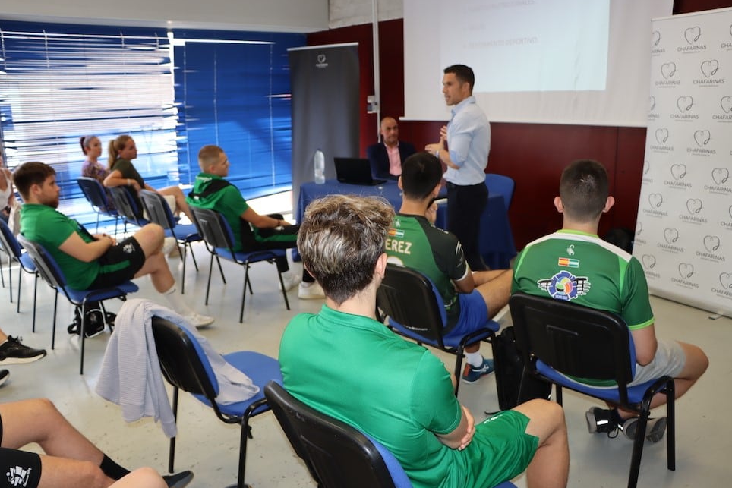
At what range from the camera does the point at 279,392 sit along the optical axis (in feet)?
4.59

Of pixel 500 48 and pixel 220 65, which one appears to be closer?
pixel 500 48

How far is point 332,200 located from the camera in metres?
1.41

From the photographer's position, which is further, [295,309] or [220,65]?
[220,65]

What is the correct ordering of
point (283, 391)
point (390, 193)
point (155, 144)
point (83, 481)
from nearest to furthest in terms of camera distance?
1. point (283, 391)
2. point (83, 481)
3. point (390, 193)
4. point (155, 144)

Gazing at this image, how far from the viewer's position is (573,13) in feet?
15.2

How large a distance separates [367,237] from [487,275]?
166 cm

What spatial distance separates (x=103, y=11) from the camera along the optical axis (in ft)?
19.1

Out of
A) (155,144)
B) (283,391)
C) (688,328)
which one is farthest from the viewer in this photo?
(155,144)

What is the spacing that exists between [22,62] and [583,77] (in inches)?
200

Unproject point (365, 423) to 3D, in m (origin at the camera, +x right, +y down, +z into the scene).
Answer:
(0.00, 0.38, 1.30)

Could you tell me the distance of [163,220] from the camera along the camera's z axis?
4716 mm

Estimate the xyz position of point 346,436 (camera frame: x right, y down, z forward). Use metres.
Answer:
(-0.04, 0.38, 1.23)

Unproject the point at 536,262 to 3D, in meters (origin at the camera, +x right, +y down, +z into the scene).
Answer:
(0.59, 0.07, 2.14)

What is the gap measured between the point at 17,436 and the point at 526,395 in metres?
1.78

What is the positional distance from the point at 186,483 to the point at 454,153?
8.69 ft

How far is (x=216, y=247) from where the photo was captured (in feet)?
13.8

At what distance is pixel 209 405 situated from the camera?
2.15 metres

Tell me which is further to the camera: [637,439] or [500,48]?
[500,48]

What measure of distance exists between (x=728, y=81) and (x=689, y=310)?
145cm

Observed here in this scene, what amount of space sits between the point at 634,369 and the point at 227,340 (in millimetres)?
2490

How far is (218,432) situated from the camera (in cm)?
278

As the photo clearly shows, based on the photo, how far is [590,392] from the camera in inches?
84.6
